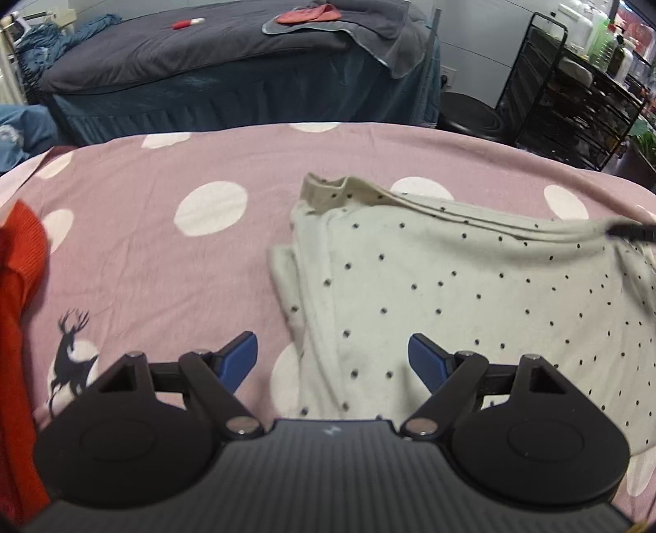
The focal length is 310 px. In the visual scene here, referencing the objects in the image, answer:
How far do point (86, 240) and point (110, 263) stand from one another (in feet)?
0.170

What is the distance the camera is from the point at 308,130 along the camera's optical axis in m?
0.342

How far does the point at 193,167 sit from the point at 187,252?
0.113 metres

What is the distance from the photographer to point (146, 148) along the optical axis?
31.1 centimetres

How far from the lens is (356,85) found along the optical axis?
0.603 meters

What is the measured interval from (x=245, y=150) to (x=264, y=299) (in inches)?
7.27

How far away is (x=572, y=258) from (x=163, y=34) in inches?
44.72

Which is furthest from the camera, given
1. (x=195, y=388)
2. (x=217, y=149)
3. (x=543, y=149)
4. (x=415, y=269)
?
(x=543, y=149)

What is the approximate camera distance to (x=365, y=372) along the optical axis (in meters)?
0.174

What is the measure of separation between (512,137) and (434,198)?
33.00 inches

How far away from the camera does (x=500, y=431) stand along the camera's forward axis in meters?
0.052

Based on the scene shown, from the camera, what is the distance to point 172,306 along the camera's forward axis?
20.5 cm

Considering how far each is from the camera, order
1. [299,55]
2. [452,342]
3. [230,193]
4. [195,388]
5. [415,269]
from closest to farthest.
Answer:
[195,388] → [452,342] → [415,269] → [230,193] → [299,55]

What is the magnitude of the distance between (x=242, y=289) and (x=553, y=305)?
26.4cm

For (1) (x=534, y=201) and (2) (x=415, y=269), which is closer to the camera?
(2) (x=415, y=269)

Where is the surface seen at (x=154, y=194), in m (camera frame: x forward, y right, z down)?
(0.266, -0.180, -0.069)

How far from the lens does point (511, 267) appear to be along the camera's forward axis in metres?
0.232

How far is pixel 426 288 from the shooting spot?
21.4 cm

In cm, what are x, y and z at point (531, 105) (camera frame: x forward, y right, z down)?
(69.4, 61.9, -48.5)

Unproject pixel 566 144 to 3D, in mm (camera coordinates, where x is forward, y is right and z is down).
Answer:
(697, 754, -377)

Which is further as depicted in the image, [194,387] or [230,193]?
[230,193]

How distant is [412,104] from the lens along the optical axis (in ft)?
2.262

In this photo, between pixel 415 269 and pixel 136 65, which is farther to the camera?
pixel 136 65
